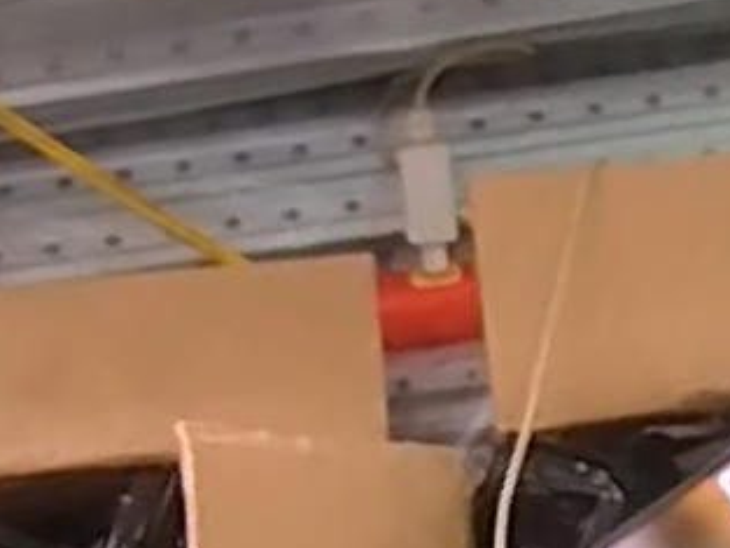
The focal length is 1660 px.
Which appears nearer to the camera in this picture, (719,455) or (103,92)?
(719,455)

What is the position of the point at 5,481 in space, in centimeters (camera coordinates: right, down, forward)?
(-15.7, 9.1, 74.4)

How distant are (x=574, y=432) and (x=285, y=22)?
1.145ft

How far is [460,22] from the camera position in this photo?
0.951m

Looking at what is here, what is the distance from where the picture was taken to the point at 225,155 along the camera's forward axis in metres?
1.022

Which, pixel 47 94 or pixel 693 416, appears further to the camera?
pixel 47 94

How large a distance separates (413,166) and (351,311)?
17.9cm

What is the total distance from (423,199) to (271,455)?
0.989 feet

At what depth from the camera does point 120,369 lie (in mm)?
758

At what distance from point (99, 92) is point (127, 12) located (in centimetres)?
5.0

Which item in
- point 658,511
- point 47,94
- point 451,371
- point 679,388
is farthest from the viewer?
point 47,94

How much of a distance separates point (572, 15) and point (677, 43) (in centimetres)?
10.4

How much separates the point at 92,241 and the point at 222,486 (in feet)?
1.217

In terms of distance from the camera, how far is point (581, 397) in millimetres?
716

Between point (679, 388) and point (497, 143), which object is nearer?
point (679, 388)

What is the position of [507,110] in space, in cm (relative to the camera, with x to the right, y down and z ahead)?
(8.6, -9.9, 100.0)

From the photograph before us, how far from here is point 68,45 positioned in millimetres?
971

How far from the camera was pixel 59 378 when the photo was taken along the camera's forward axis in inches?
29.41

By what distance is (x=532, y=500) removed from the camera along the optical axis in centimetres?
71.4

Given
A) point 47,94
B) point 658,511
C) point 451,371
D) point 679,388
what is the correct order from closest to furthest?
point 658,511 → point 679,388 → point 451,371 → point 47,94

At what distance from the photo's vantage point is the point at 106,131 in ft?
3.447

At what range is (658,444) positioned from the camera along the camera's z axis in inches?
26.48

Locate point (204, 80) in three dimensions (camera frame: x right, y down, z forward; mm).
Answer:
(-92, -112, 971)
